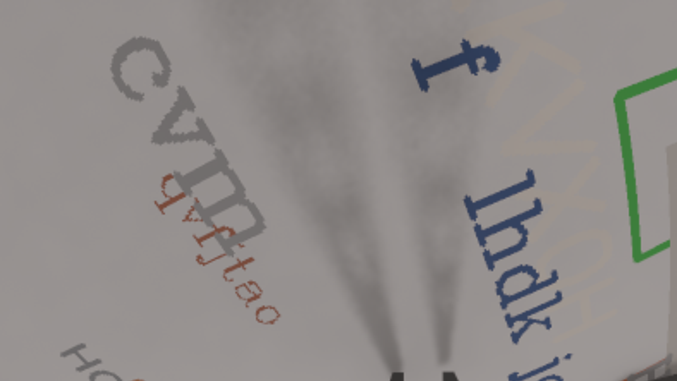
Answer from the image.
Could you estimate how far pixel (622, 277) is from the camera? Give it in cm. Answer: That's 13.4 cm.
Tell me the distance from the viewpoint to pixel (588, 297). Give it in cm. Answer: Estimated at 13.7 cm.
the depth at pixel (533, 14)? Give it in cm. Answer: Its depth is about 9.8 cm.
